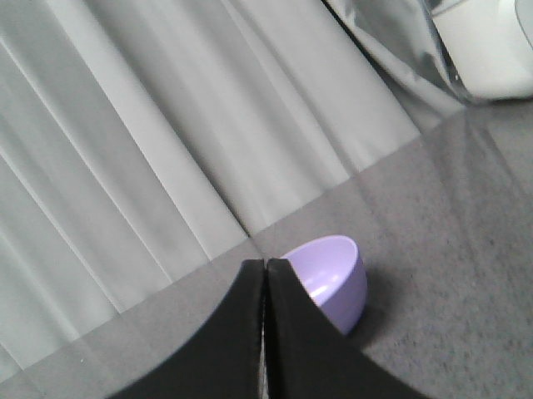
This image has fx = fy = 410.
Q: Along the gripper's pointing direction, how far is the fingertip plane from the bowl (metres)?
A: 0.266 metres
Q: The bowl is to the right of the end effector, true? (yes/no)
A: Yes
